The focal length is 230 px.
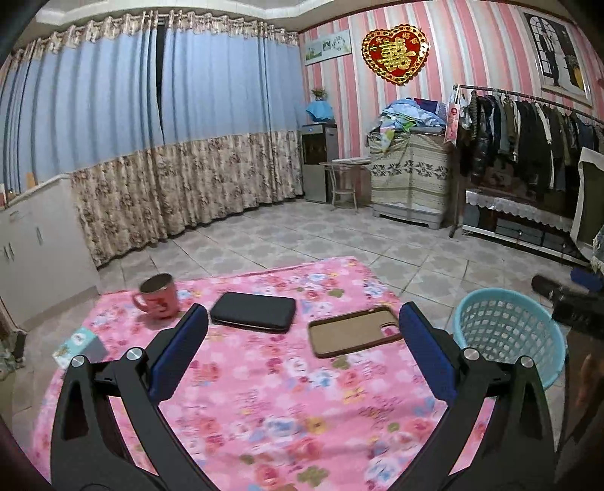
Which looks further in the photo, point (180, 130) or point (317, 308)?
point (180, 130)

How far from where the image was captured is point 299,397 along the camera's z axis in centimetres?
24.2

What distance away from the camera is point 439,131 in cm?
154.1

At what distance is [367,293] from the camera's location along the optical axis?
422 mm

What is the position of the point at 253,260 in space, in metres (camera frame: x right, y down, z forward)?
(-0.347, 0.146, 1.636)

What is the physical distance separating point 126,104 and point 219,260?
176.9cm

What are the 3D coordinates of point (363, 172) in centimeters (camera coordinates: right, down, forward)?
(71.8, -78.9, 257.8)

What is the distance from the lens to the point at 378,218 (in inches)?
88.98

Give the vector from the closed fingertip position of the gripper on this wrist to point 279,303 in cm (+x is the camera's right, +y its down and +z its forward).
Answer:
(-4.1, 7.8, 28.0)

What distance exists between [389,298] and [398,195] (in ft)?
6.124

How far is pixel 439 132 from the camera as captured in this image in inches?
60.83

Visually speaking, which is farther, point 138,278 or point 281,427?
point 138,278

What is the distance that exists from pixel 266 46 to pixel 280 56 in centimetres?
25.6

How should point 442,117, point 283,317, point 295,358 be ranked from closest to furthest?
point 295,358
point 283,317
point 442,117

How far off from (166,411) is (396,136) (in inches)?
88.42

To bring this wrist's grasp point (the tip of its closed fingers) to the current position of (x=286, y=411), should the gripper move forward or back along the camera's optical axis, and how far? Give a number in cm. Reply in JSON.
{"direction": "forward", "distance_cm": 9.2}

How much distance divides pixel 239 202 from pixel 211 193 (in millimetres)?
382

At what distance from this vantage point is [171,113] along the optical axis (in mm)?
1807

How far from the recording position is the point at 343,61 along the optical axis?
7.477 ft

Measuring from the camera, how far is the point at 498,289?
0.331 meters

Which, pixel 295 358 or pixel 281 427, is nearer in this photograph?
pixel 281 427

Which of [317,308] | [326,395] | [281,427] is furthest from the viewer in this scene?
[317,308]

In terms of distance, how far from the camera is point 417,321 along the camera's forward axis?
8.8cm

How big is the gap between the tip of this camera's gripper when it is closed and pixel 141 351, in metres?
0.089

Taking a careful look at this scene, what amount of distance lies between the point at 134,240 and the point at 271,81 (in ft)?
8.055

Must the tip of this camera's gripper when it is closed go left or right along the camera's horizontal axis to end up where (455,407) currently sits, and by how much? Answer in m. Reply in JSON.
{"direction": "right", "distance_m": 0.043}

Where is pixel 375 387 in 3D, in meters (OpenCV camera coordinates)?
(0.092, 0.184, 0.240)
